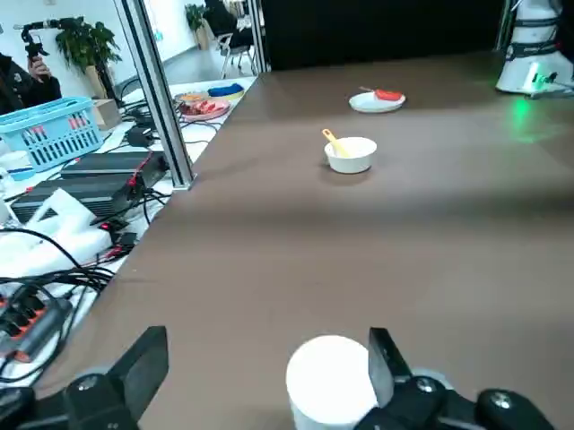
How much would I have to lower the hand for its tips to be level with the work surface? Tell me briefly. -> I'd estimate 262 millimetres.
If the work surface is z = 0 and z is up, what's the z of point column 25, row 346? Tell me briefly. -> Its height is 19 millimetres.
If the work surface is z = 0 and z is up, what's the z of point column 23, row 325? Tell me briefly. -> It's 30 millimetres up.
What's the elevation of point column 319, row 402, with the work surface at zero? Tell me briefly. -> Its height is 179 millimetres.
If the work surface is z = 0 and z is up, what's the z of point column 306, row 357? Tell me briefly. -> It's 178 millimetres up.
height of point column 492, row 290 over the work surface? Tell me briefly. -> It's 0 millimetres up.
